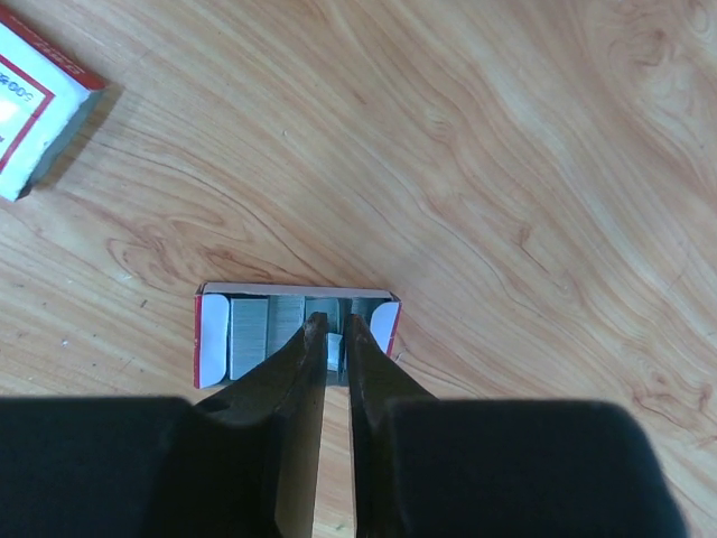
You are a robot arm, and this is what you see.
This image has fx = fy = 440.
dist point (x=707, y=170) to point (x=234, y=247) in centimetres? Number only.
=> 18.8
Tell me the distance from the viewpoint to point (x=707, y=170). In centimetres, please. Number only.
=> 17.4
In this picture, how far from the camera is point (x=234, y=247) in centimetres? Number only.
=> 14.8
Tell me how far it is between point (x=641, y=239) and point (x=188, y=80). In centimetres, please. Number only.
=> 18.3
